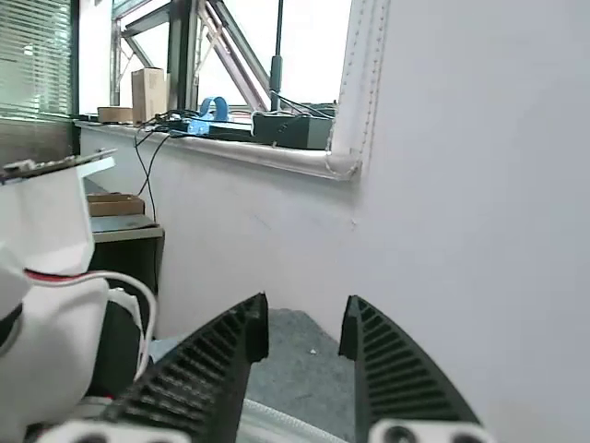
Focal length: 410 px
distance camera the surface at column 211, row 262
93.9 cm
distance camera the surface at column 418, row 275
50.5 cm
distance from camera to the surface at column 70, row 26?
165.1 cm
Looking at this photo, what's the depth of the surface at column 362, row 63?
53.9 cm
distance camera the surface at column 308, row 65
77.2 cm
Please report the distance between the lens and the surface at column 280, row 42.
82.8 cm
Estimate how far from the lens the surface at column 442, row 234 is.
47.3 cm
